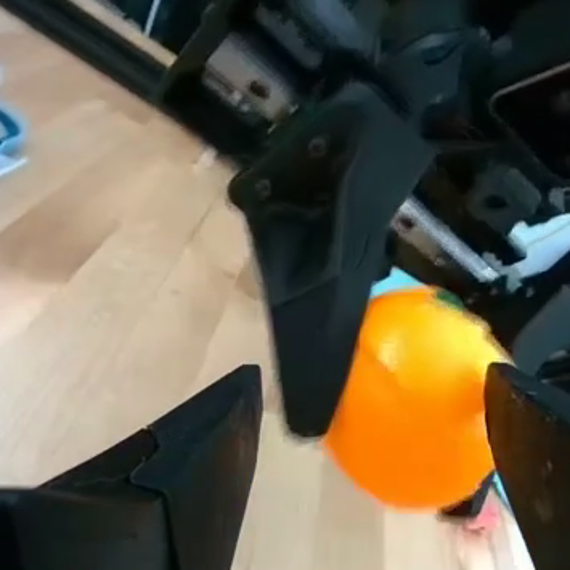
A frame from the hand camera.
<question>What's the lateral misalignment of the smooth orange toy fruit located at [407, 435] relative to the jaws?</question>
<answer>Roughly 0.011 meters right for the smooth orange toy fruit located at [407, 435].</answer>
